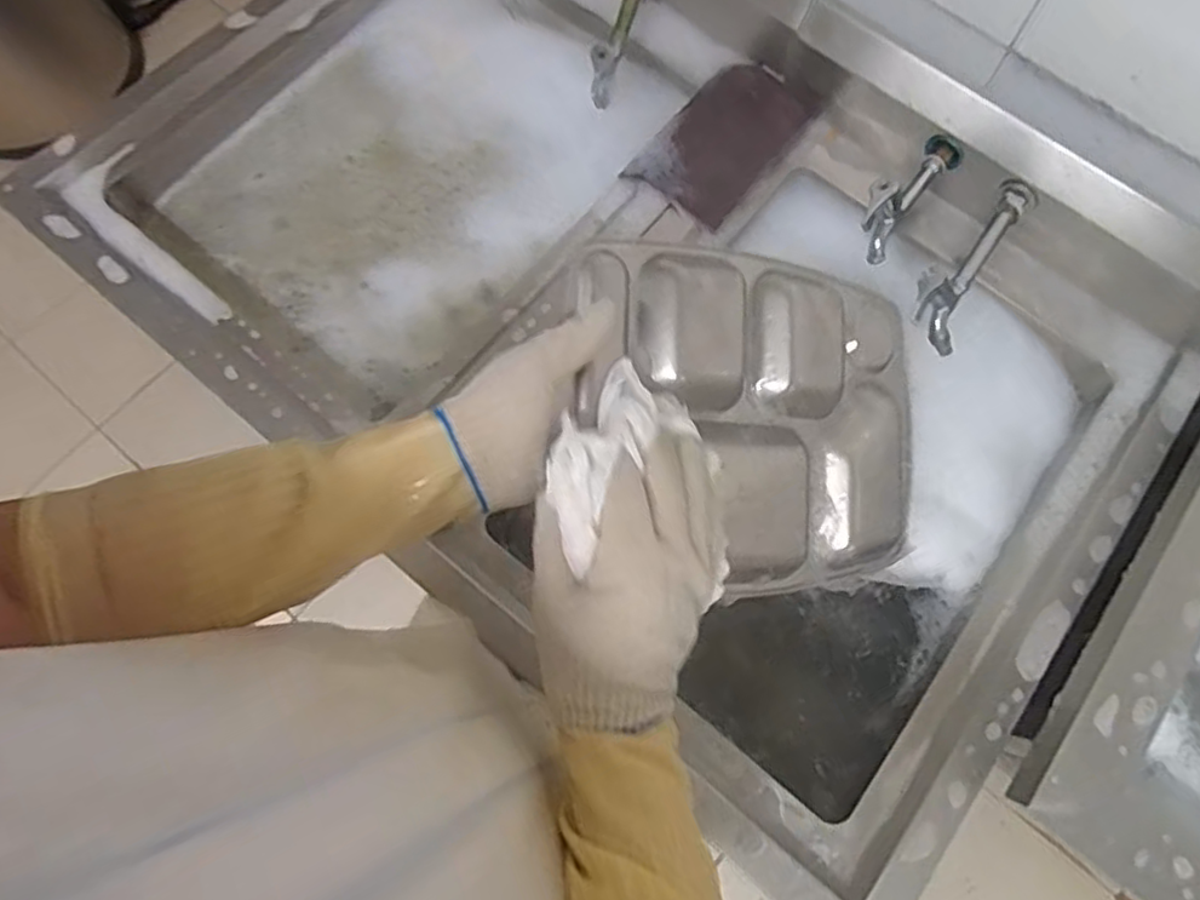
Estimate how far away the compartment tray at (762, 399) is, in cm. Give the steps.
Opposite edges: (694, 246), (864, 580)
True span ≈ 29.2 cm
Span in the image = sqrt((864 - 694)^2 + (580 - 246)^2) = 375 px
Focal length ≈ 750 px
Distance = focal length * true span / span in the image = 750 * 29.2 / 375 = 58.4 cm
